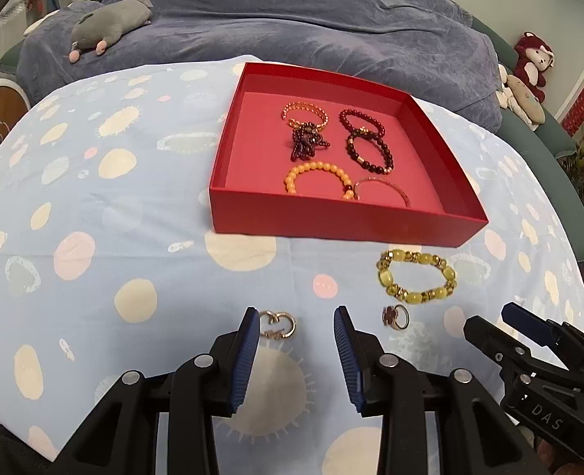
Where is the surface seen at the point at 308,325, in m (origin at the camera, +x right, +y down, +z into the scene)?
(0.011, 0.060, 0.164)

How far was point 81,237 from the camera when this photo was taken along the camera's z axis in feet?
0.536

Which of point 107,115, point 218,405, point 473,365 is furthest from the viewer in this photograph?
point 107,115

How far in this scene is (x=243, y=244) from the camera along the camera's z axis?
18.7 cm

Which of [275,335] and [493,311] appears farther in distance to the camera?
[493,311]

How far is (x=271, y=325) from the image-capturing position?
160 mm

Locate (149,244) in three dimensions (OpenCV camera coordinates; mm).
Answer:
(-110, 4, 174)

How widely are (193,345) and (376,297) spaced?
138 mm

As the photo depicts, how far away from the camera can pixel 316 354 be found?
0.154m

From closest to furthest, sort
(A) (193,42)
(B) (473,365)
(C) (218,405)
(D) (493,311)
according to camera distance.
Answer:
1. (C) (218,405)
2. (B) (473,365)
3. (D) (493,311)
4. (A) (193,42)

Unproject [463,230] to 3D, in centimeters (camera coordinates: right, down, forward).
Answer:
(15.9, -0.8, 19.6)

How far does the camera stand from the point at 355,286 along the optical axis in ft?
0.609

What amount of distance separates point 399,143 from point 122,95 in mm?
422

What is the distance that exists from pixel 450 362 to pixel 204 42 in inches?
38.69

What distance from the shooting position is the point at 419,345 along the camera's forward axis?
0.167 m

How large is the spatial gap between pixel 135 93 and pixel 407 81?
91.0cm

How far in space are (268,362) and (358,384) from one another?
91 mm

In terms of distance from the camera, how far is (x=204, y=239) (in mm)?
184

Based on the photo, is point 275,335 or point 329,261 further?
point 329,261

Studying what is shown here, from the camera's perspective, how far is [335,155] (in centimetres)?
26.3

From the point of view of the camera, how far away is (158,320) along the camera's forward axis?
147mm

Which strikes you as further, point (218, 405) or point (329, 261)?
point (329, 261)

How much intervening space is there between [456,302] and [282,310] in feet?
0.529
